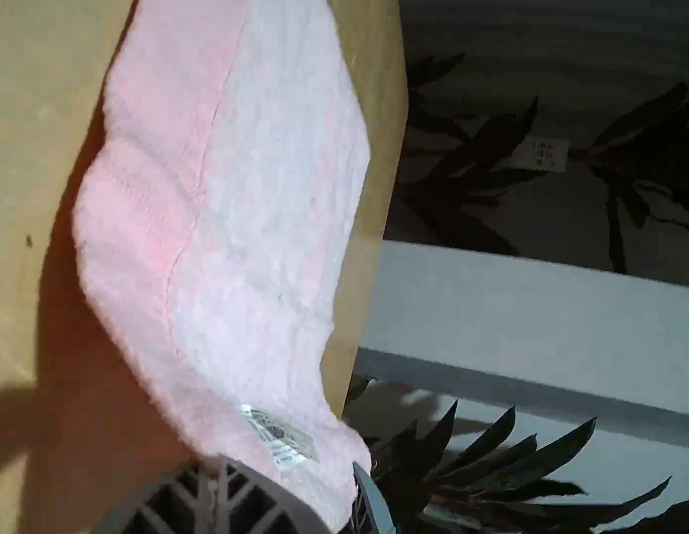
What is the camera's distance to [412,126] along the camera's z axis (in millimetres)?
1320

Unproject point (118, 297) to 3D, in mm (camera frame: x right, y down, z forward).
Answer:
(-68, 8, 138)

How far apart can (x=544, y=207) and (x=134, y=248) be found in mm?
1313

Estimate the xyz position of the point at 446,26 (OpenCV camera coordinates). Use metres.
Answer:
(0.265, -0.600, 1.272)

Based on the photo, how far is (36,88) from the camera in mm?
110

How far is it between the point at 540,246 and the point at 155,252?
50.78 inches

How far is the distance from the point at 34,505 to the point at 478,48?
1438 millimetres

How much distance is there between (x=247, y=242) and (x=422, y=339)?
2.264ft

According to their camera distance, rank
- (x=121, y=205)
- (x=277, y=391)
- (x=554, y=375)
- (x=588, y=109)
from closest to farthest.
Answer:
(x=121, y=205) → (x=277, y=391) → (x=554, y=375) → (x=588, y=109)

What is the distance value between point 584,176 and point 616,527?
0.87 meters

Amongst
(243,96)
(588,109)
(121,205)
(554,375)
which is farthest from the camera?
(588,109)

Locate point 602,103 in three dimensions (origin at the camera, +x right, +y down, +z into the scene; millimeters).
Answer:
(725, -457, 1430)

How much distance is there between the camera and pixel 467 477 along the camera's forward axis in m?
1.12

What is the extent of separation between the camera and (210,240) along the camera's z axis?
0.653 ft

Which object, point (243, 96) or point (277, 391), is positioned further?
point (277, 391)

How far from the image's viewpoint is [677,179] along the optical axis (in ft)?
3.80

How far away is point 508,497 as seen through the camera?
1.10 metres

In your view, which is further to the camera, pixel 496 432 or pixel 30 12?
pixel 496 432

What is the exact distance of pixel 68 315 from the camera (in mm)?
130

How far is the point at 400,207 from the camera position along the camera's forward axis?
4.498ft

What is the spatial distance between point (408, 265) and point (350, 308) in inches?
14.69

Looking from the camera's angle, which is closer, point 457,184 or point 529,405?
point 529,405

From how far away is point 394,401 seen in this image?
4.759ft
